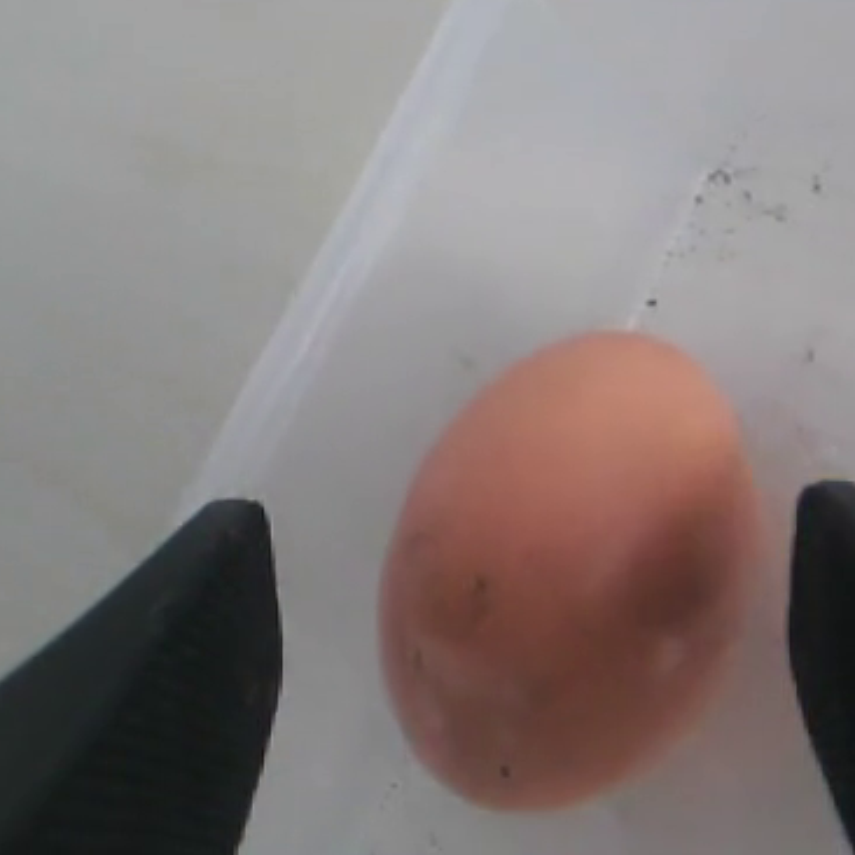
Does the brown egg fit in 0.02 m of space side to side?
nope
